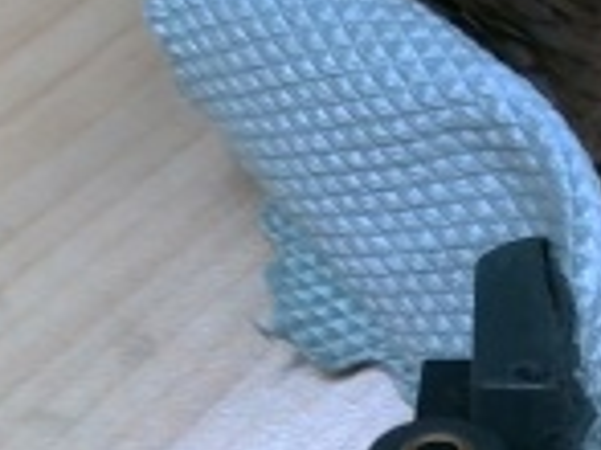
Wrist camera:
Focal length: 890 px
Query: Estimate the distance between the camera and point (586, 325). No need to be exact. Use a full sentence.
Result: Along the camera's viewing axis, point (586, 325) is 9 cm out.
Query: Depth ordering question: point (18, 284) in front of point (214, 30) relative to the camera? True or false?
Result: False
Query: Is the camera closer to point (537, 243) than to point (116, 42)? True or false?
Result: True
Query: Give me the range from the camera to point (361, 173). No need to be exact. Use a full sentence.
Result: Point (361, 173) appears at a camera distance of 11 cm.
Query: Let me know the depth of point (30, 38). No need to be exact. Use a full sentence.
Result: The z-distance from the camera to point (30, 38) is 17 cm.
